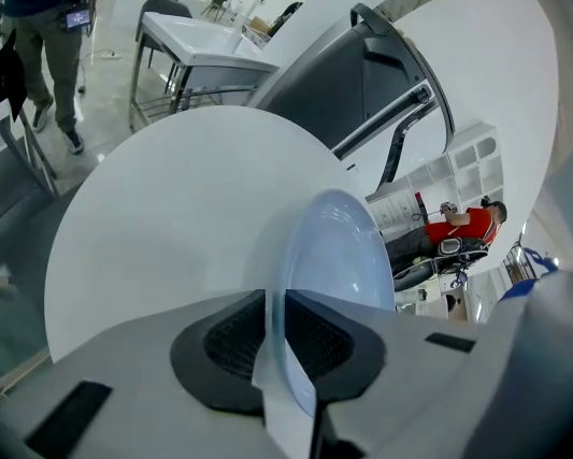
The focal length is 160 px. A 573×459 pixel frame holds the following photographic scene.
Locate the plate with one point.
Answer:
(334, 255)

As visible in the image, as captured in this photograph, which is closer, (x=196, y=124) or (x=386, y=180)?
(x=196, y=124)

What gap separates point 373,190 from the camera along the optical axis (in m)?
0.755

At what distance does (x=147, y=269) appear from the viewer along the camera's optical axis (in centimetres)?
8.2

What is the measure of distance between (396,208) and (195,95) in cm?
180.7

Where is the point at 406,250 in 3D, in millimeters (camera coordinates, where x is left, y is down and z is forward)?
(-994, 197, 1195)

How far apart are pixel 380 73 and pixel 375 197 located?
4.303 feet

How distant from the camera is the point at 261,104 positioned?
0.948 m

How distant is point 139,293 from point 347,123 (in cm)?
72.1

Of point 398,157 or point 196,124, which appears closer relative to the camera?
point 196,124

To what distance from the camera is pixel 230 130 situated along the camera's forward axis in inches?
5.59

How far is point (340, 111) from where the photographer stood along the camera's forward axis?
0.509 metres

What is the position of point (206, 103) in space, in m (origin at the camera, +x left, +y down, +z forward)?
(0.630, -0.997, 0.981)

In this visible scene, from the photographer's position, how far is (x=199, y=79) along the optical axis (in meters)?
0.455

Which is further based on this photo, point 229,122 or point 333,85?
point 333,85

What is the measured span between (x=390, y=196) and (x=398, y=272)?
0.699m

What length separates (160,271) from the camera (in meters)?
0.088

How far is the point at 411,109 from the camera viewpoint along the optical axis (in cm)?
41.7
